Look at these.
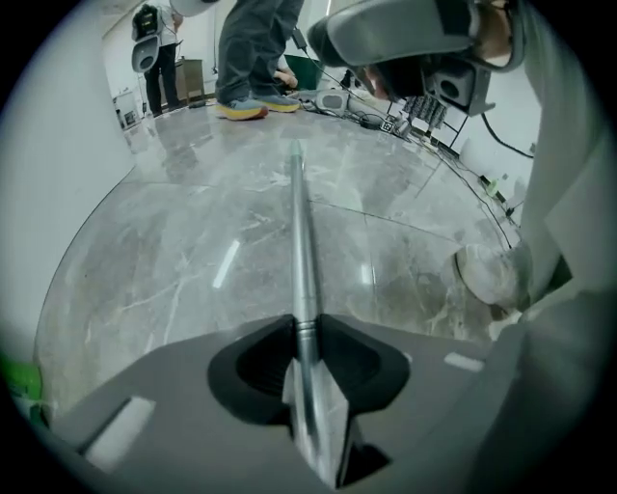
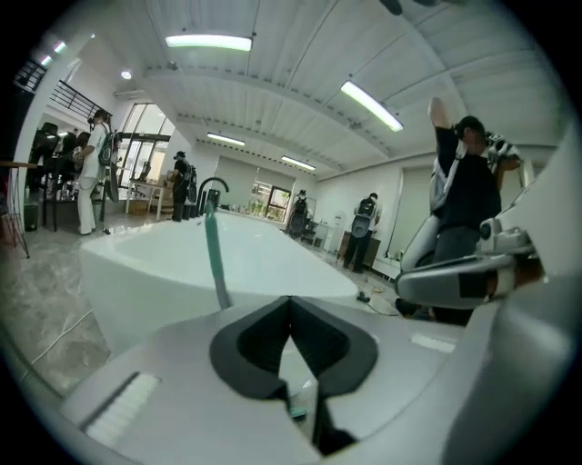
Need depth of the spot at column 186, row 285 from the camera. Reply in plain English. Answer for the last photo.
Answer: The distance between the lens and the spot at column 186, row 285 is 19.3 cm.
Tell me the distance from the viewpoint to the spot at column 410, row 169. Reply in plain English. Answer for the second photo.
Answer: The spot at column 410, row 169 appears at a camera distance of 233.2 cm.
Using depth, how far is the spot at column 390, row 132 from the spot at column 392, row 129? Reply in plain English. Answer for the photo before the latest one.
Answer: Between the spot at column 390, row 132 and the spot at column 392, row 129, the distance is 2.8 cm.
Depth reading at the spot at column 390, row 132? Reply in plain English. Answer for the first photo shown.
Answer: The spot at column 390, row 132 sits 69.9 cm from the camera.
